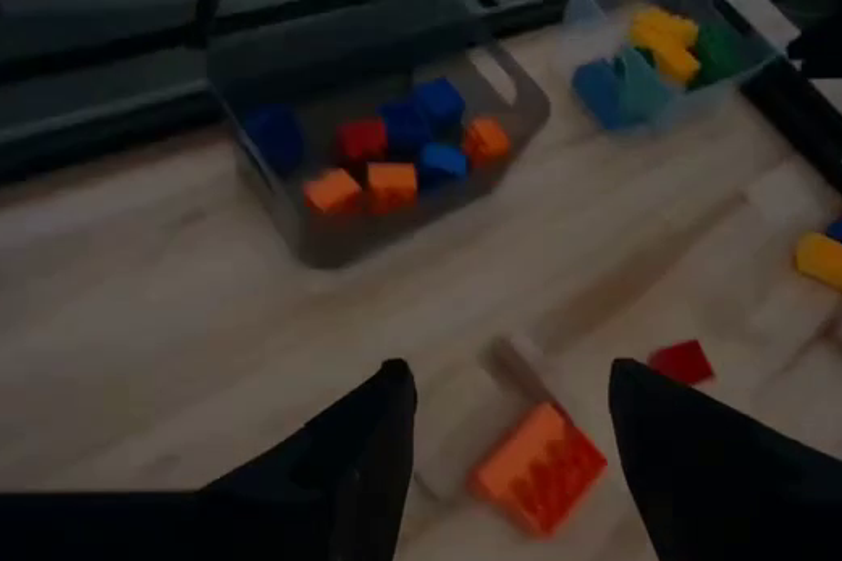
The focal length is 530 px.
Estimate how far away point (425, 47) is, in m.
0.418
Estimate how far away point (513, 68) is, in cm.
37.4
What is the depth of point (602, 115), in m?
0.479
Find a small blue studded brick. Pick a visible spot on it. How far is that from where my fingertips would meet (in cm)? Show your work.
Where the fingertips would meet: pixel (517, 387), depth ≈ 11.0 cm
Small blue studded brick: pixel (442, 160), depth ≈ 37.1 cm
Forward = object depth - fingertip depth = 37.1 - 11.0 = 26.1 cm
Right of the fingertips ≈ -2.9 cm
Down from the fingertips ≈ -11.4 cm
Straight-line distance = √(forward² + right² + down²) = √(26.1² + (-2.9)² + (-11.4)²) = 28.6 cm
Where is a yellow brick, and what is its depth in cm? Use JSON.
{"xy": [829, 261], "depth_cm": 46.3}
